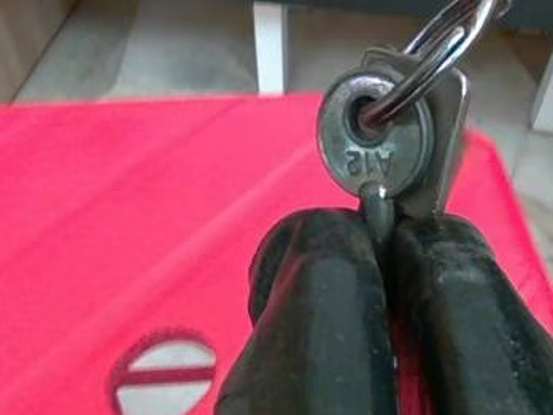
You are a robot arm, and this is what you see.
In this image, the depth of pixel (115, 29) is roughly 1.090m.
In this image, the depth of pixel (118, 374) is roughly 0.197m.
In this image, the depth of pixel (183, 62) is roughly 1.030m.
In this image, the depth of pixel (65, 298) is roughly 0.210m.
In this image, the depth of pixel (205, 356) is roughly 0.206m.
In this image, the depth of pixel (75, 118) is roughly 0.270m.
